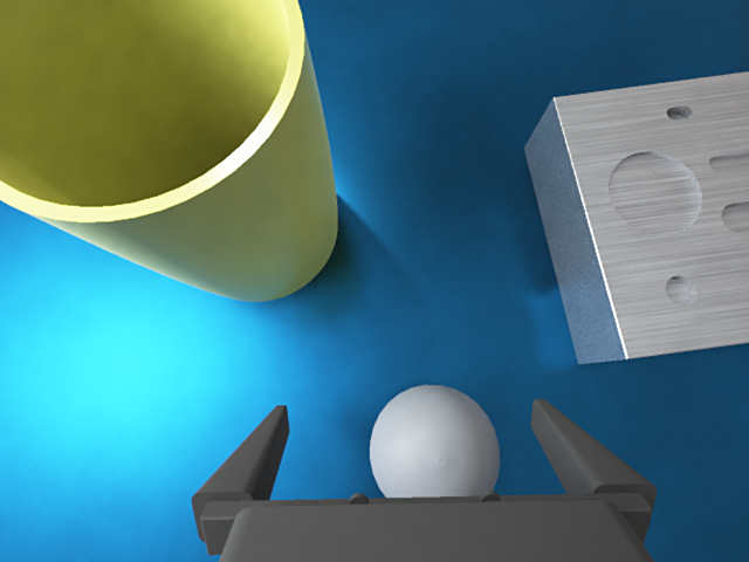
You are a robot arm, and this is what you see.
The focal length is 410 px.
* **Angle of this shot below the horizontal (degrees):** 76°
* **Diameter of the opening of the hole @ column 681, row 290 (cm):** 1.7 centimeters
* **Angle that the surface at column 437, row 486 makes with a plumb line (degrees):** 69°
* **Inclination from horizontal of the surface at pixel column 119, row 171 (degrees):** 88°
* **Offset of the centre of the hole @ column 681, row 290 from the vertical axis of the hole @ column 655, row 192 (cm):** 6.0 centimeters
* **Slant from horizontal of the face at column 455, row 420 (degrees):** 35°
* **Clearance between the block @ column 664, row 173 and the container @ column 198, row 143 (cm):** 14.4 centimeters
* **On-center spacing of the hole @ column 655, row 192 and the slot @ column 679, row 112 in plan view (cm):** 5.8 centimeters
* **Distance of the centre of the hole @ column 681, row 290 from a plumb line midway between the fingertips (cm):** 16.7 centimeters
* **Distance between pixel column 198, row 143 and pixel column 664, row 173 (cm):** 29.8 centimeters
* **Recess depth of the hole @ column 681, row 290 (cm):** 0.6 centimeters
